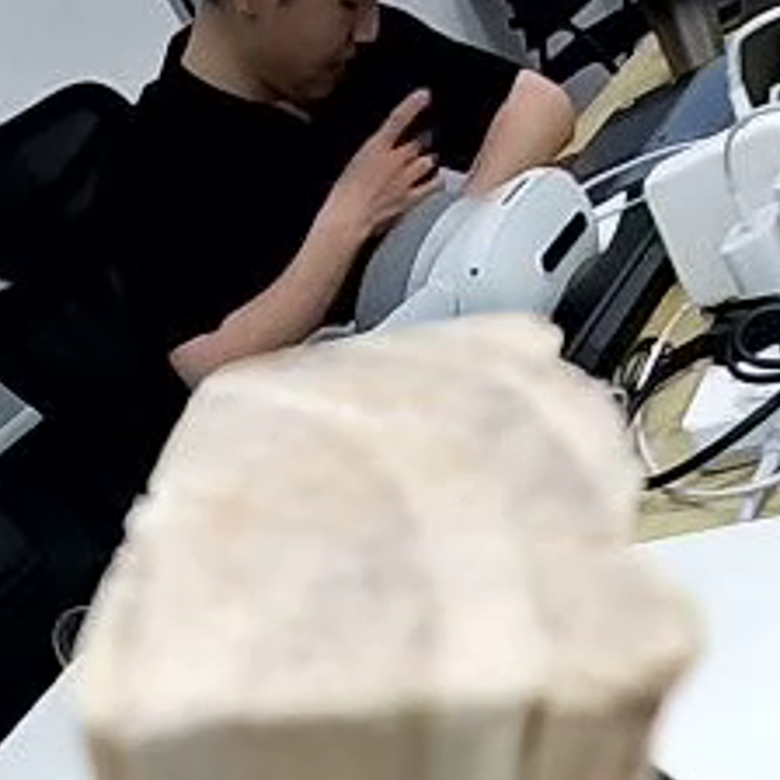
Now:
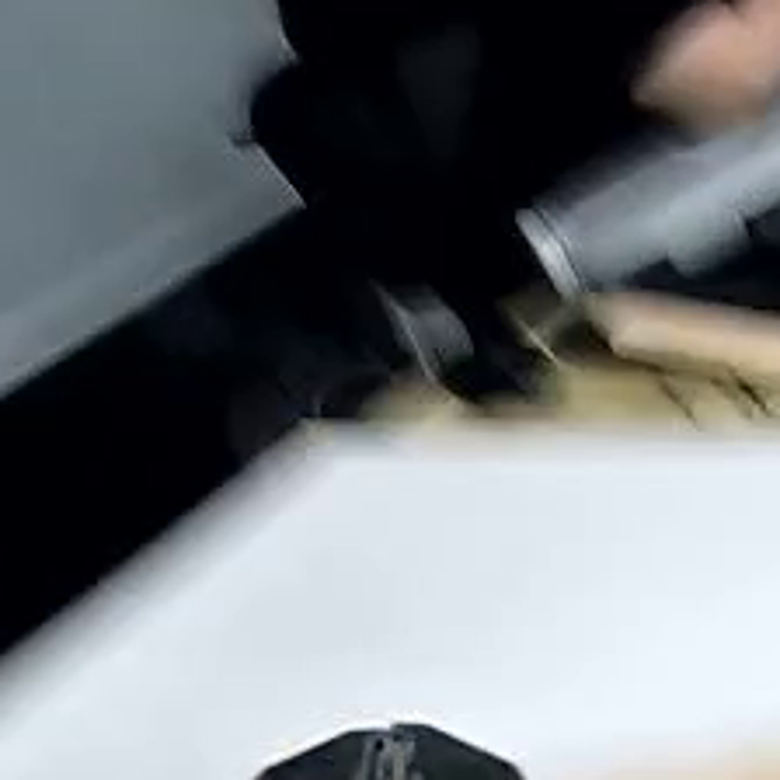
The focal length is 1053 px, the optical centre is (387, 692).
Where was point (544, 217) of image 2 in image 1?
hidden
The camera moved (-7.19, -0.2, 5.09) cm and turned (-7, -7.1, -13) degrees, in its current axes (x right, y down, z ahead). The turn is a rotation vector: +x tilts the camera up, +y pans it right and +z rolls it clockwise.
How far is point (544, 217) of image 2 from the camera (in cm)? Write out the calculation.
Match in image 1: hidden, so can't triangulate
Depth: about 75.4 cm
